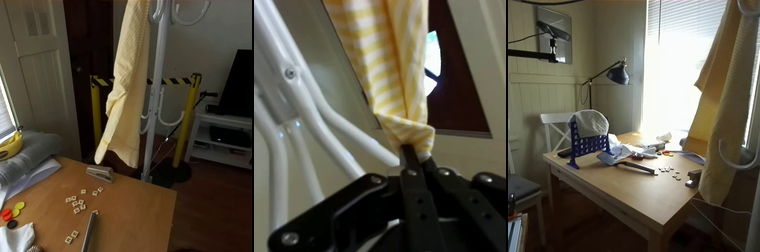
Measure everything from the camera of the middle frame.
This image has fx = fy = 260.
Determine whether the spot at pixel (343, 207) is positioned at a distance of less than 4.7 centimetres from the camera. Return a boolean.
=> False
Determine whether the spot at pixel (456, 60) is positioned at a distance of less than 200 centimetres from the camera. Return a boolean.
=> True
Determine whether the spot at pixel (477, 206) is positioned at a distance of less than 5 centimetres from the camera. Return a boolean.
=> False
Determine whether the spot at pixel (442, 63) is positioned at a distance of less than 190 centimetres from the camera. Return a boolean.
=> True
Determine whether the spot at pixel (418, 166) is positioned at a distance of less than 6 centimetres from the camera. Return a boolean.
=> False
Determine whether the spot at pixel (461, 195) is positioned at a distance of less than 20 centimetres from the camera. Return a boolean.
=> True
